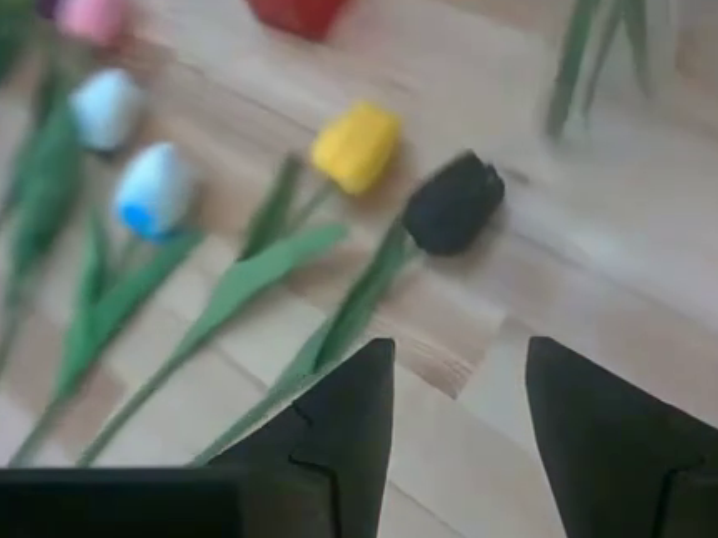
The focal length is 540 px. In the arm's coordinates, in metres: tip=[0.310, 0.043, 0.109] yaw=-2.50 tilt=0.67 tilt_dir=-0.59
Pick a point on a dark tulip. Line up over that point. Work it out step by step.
Dark tulip: at (453, 204)
Going straight down, the gripper lands at: (511, 385)
Gap right in the image ~ -0.018 m
Gap up in the image ~ 0.072 m
Image right, in the arm's axes = (cos(yaw), sin(yaw)) = (cos(-2.50), sin(-2.50)) = (-0.801, -0.598)
Image up, in the arm's axes = (-sin(yaw), cos(yaw)) = (0.598, -0.801)
Move = gap right * image right + gap up * image up = -0.018 * (-0.801, -0.598) + 0.072 * (0.598, -0.801) = (0.057, -0.047) m
Goal = tip + move = (0.310, 0.043) + (0.057, -0.047) = (0.367, -0.004) m
Distance to move = sqrt(0.057**2 + (-0.047)**2) = 0.074 m
Lined up already (within 0.02 m)? 0.074 >= 0.02, so no
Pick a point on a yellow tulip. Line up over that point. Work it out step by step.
Yellow tulip: at (354, 145)
Going straight down, the gripper lands at: (511, 385)
Gap right in the image ~ -0.065 m
Gap up in the image ~ 0.107 m
Image right, in the arm's axes = (cos(yaw), sin(yaw)) = (cos(-2.50), sin(-2.50)) = (-0.801, -0.598)
Image up, in the arm's axes = (-sin(yaw), cos(yaw)) = (0.598, -0.801)
Move = gap right * image right + gap up * image up = -0.065 * (-0.801, -0.598) + 0.107 * (0.598, -0.801) = (0.116, -0.047) m
Goal = tip + move = (0.310, 0.043) + (0.116, -0.047) = (0.426, -0.004) m
Distance to move = sqrt(0.116**2 + (-0.047)**2) = 0.125 m
Lined up already (within 0.02 m)? 0.125 >= 0.02, so no
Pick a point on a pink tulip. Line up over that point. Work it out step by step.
Pink tulip: at (92, 14)
Going straight down, the gripper lands at: (511, 385)
Gap right in the image ~ -0.241 m
Gap up in the image ~ 0.222 m
Image right, in the arm's axes = (cos(yaw), sin(yaw)) = (cos(-2.50), sin(-2.50)) = (-0.801, -0.598)
Image up, in the arm's axes = (-sin(yaw), cos(yaw)) = (0.598, -0.801)
Move = gap right * image right + gap up * image up = -0.241 * (-0.801, -0.598) + 0.222 * (0.598, -0.801) = (0.326, -0.034) m
Goal = tip + move = (0.310, 0.043) + (0.326, -0.034) = (0.636, 0.009) m
Distance to move = sqrt(0.326**2 + (-0.034)**2) = 0.328 m
Lined up already (within 0.02 m)? 0.328 >= 0.02, so no
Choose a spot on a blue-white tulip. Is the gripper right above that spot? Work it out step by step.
Blue-white tulip: at (110, 97)
Going straight down, the gripper lands at: (511, 385)
Gap right in the image ~ -0.212 m
Gap up in the image ~ 0.159 m
Image right, in the arm's axes = (cos(yaw), sin(yaw)) = (cos(-2.50), sin(-2.50)) = (-0.801, -0.598)
Image up, in the arm's axes = (-sin(yaw), cos(yaw)) = (0.598, -0.801)
Move = gap right * image right + gap up * image up = -0.212 * (-0.801, -0.598) + 0.159 * (0.598, -0.801) = (0.265, -0.001) m
Goal = tip + move = (0.310, 0.043) + (0.265, -0.001) = (0.575, 0.042) m
Distance to move = sqrt(0.265**2 + (-0.001)**2) = 0.265 m
Lined up (within 0.02 m)? 0.265 >= 0.02, so no
